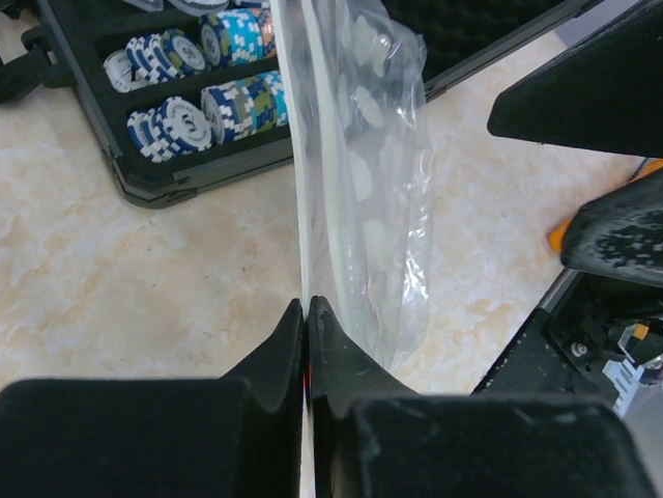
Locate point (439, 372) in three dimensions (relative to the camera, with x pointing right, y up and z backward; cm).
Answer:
(8.9, -10.2, -37.3)

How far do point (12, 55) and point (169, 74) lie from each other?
0.109 metres

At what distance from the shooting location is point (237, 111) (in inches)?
11.30

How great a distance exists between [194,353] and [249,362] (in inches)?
8.95

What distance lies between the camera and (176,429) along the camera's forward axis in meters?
0.032

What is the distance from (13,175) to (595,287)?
1.678 feet

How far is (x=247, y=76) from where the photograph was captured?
310mm

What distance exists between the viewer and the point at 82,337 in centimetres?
27.2

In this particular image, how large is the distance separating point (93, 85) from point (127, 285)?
12.8 centimetres

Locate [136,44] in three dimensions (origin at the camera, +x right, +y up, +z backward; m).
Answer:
(-0.129, 0.135, -0.288)

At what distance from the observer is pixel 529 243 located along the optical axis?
459 mm

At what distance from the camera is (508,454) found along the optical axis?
3.2 centimetres

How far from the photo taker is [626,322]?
0.450m

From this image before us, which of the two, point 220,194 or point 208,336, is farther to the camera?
point 220,194

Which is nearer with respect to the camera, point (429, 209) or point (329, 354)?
point (329, 354)

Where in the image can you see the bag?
(371, 187)

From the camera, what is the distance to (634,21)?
4.74 inches

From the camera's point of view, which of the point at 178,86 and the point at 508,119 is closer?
the point at 508,119
